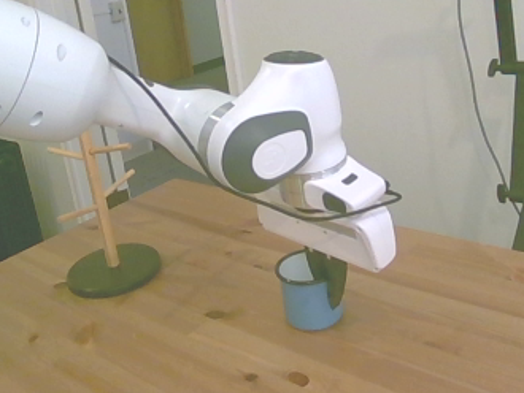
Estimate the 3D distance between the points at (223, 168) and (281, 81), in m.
0.111
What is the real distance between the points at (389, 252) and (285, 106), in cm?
21.2
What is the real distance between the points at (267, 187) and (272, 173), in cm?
1.8
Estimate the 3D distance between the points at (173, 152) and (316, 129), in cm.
16.5
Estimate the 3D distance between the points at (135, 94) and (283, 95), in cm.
15.6
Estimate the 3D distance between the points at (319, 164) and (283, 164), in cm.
6.9
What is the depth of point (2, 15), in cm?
47.1
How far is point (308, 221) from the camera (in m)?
0.767
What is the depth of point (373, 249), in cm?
69.7
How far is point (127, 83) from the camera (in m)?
0.656
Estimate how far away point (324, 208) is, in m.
0.709
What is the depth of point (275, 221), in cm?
81.7
